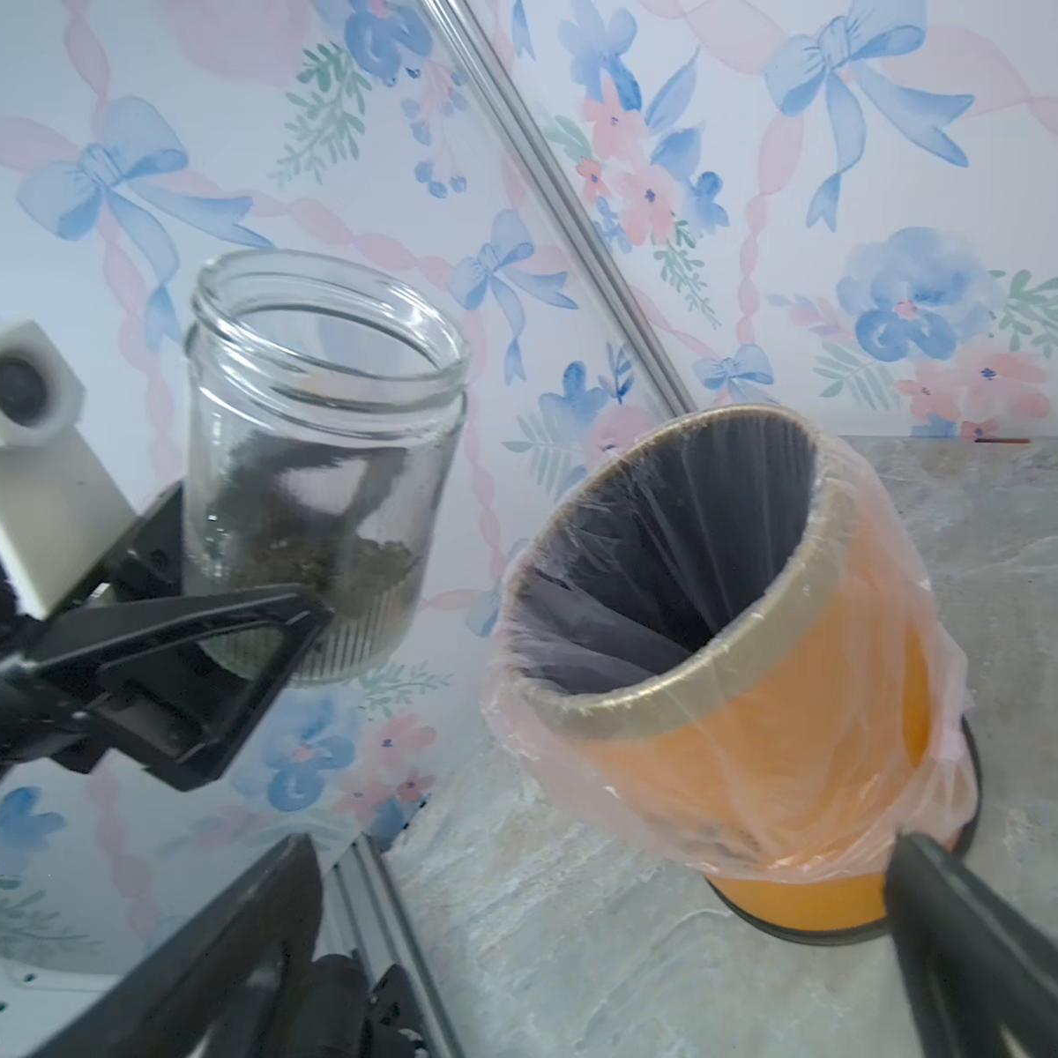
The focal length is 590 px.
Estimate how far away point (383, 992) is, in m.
0.563
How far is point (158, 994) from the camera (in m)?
0.063
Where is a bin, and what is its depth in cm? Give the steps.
Location: (770, 760)
Opposite edges: (652, 849), (881, 481)
Apparent size = √((881 - 652)² + (849 - 481)²) = 433 px
Physical size ≈ 23.2 cm
Distance = focal length · physical size / apparent size = 590 · 23.2 / 433 = 31.6 cm
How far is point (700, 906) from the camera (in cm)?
46.1
